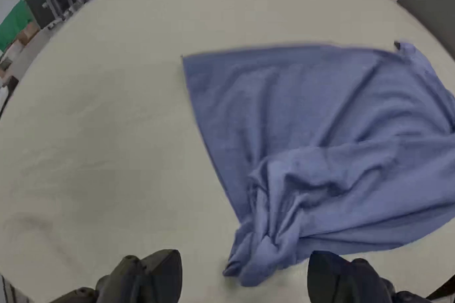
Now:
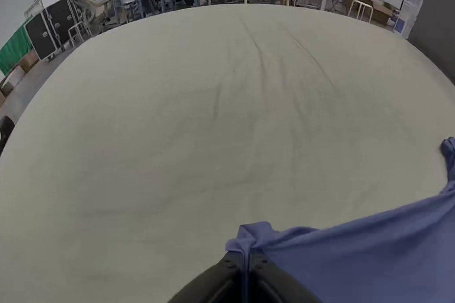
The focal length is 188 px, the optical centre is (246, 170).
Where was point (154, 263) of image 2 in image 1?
[186, 50]
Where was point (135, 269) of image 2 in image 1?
[171, 55]
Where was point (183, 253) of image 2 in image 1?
[207, 44]
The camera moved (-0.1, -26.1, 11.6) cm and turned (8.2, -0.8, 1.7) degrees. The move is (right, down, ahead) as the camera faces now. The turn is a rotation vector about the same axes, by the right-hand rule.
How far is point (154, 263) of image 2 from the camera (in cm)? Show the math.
Match in image 1: (186, 50)
Lens distortion: too large to triangulate
Estimated depth ~ 17.4 cm
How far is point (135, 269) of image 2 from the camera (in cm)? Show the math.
Match in image 1: (171, 55)
Lens distortion: too large to triangulate
Estimated depth ~ 16.9 cm
